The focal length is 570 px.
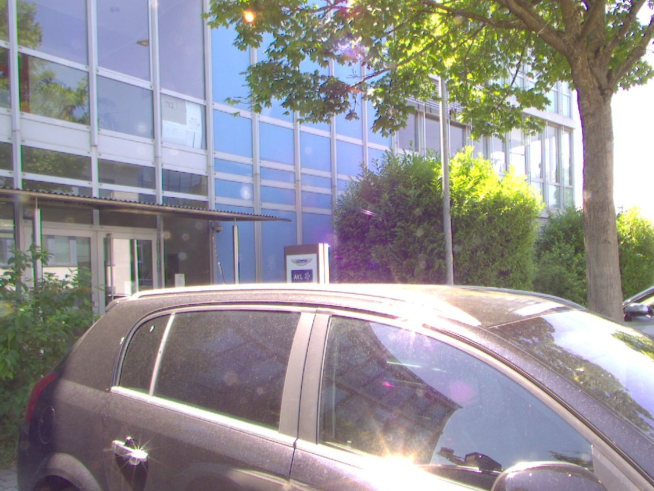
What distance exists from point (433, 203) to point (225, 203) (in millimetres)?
4307

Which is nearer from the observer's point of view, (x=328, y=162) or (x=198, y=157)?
(x=198, y=157)

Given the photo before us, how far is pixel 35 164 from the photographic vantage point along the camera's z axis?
10.7m

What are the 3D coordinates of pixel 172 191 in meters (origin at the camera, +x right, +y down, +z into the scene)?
(-3.28, -1.11, 12.67)

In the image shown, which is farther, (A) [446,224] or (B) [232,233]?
(B) [232,233]

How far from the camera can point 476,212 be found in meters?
10.7

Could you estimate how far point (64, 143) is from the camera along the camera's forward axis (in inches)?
381

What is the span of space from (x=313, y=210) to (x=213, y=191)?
9.49 feet

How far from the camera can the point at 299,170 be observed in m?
13.6

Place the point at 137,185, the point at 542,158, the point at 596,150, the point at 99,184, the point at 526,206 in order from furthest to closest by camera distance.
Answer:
the point at 542,158 > the point at 137,185 > the point at 526,206 > the point at 99,184 > the point at 596,150

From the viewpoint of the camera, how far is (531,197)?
12196 mm

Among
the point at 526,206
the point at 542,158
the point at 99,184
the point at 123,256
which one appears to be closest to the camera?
the point at 99,184

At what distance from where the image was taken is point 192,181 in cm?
1219

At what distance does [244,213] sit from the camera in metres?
12.5

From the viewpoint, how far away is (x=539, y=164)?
72.5 ft

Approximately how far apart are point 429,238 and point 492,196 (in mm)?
1429

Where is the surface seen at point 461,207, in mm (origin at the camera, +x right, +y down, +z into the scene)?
(2533, -670, 10569)

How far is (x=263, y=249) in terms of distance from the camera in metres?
12.8

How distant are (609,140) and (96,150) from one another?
8.15m

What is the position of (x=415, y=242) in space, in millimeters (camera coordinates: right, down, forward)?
(1720, -61, 10872)

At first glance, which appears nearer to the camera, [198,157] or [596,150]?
[596,150]

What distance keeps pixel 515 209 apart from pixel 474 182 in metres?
1.05

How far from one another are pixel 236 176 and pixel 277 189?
3.78 ft
